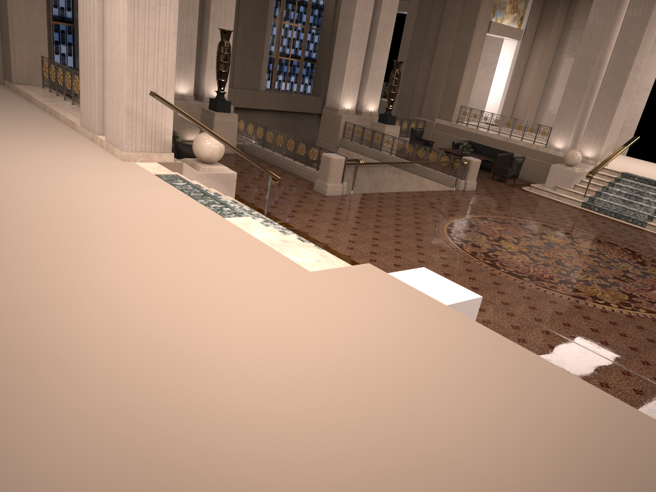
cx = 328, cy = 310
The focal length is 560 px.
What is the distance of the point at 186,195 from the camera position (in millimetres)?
6784

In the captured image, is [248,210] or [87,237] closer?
[87,237]

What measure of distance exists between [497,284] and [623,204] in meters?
8.97

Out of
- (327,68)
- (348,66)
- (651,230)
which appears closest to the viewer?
(651,230)

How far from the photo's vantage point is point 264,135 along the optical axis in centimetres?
1416

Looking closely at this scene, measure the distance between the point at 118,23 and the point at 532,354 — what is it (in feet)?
21.4

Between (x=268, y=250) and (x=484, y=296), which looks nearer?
(x=268, y=250)

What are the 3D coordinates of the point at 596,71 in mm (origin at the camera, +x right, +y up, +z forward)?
(7848, 6990, 16482)

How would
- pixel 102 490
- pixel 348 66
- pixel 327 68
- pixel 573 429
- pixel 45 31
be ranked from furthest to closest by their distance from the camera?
pixel 327 68 → pixel 348 66 → pixel 45 31 → pixel 573 429 → pixel 102 490

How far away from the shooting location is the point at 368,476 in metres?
2.83

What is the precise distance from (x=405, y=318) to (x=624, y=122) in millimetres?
20919

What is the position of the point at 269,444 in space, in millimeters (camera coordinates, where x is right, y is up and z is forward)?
(-304, -693, 2931)

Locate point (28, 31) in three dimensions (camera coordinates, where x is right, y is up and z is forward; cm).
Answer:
(-597, 558, 1125)

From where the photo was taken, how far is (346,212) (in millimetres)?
11039

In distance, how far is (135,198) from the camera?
20.8 feet

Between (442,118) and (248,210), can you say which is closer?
(248,210)

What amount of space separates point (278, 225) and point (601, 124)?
42.9ft

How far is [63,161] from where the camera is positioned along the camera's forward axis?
23.8 ft

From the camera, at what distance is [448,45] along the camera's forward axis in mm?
19999

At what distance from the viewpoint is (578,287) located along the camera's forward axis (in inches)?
364

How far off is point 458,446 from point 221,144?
699cm

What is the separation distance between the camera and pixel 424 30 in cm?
2083

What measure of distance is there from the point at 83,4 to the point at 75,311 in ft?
20.5
